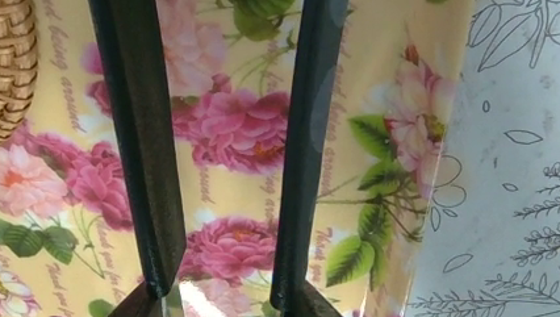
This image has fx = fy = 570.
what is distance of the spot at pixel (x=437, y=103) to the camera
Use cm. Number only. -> 14.2
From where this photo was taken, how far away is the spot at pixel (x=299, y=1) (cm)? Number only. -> 14.3
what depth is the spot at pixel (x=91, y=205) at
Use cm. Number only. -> 18.6
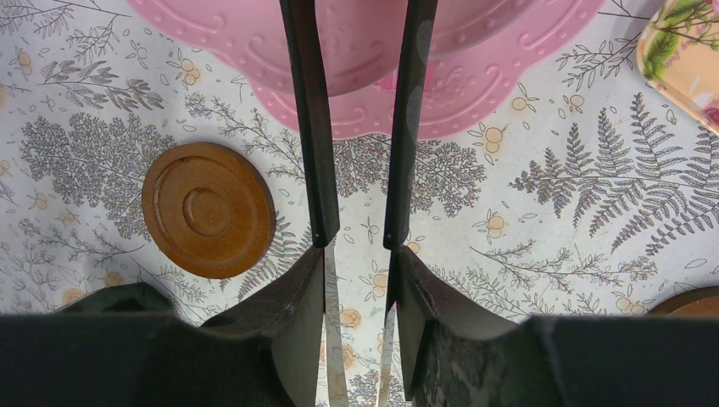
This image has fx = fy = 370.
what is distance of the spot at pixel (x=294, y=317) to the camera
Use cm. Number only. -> 7.8
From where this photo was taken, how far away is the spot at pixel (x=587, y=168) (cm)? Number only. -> 23.4
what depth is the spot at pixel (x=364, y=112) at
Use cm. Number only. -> 23.8
